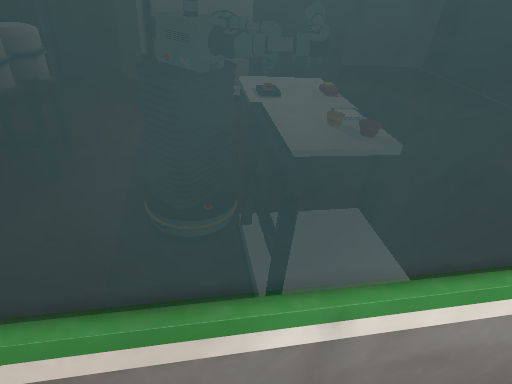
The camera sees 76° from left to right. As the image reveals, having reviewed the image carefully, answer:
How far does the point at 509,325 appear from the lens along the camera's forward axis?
0.902 meters

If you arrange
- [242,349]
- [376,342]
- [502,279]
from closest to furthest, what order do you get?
[242,349]
[502,279]
[376,342]

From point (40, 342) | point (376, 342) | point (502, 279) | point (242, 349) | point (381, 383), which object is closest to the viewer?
point (40, 342)

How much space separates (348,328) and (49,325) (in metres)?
0.542

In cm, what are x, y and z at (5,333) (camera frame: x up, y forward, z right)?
(-21.8, 50.2, -38.5)

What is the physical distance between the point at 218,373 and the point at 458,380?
0.836 meters

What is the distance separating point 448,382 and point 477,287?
604mm

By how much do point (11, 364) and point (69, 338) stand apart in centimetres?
12.1

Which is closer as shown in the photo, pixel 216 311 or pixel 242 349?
pixel 216 311

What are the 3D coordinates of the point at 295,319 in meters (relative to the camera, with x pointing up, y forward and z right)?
(-0.232, 0.594, 0.072)

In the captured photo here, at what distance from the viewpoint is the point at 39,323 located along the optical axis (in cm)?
52.0

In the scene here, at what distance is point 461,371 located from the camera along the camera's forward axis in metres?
1.027

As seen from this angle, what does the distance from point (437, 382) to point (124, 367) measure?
975 millimetres

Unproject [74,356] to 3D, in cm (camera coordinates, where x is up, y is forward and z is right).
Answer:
(-27.6, 54.7, -30.4)

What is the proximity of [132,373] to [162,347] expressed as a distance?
0.169 metres

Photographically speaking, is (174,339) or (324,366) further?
(324,366)

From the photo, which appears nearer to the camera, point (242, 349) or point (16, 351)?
point (16, 351)

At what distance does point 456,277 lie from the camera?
68.3 centimetres

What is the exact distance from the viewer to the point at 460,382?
1.080m

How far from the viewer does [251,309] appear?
575mm

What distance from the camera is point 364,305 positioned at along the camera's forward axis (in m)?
0.612

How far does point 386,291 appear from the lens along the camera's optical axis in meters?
0.635

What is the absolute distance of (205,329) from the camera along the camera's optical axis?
1.832 ft
